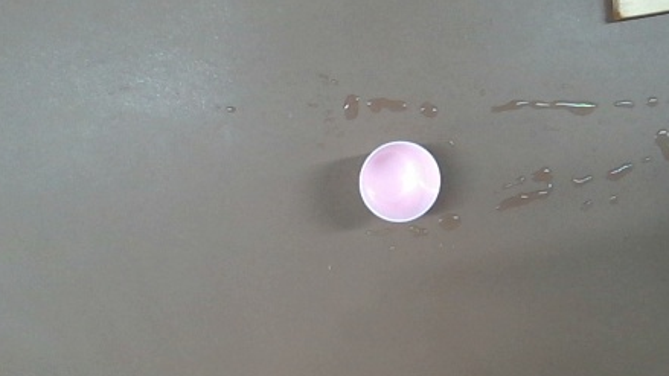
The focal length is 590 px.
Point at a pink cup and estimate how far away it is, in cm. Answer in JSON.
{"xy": [398, 174], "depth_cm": 61.5}
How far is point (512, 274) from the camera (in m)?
0.674
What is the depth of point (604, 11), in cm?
60.8
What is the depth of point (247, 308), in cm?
67.6
